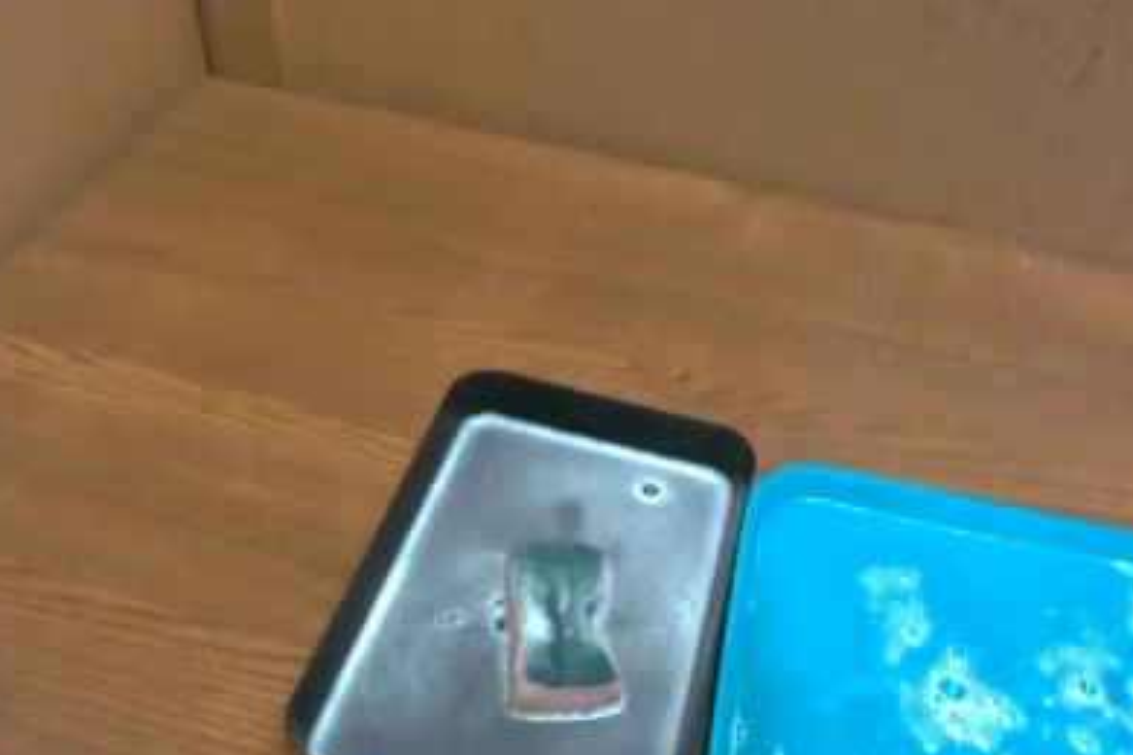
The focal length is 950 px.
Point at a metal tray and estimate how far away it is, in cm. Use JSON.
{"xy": [557, 464], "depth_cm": 57.7}
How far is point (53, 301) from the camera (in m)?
0.66
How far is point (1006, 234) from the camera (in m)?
0.76
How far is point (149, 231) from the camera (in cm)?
71.9
